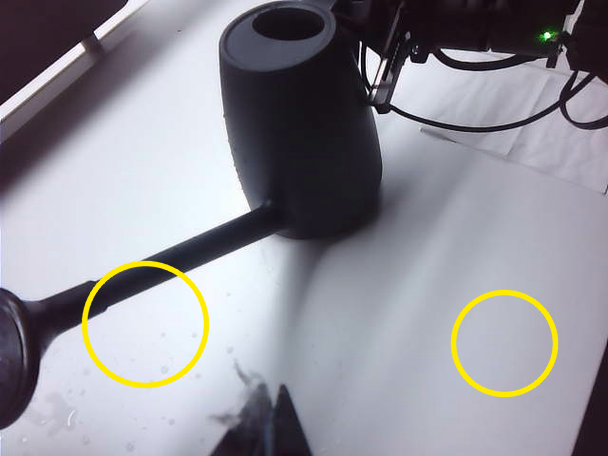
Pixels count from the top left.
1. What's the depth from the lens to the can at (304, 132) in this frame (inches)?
12.6 inches
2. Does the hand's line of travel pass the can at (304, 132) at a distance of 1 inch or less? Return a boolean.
True
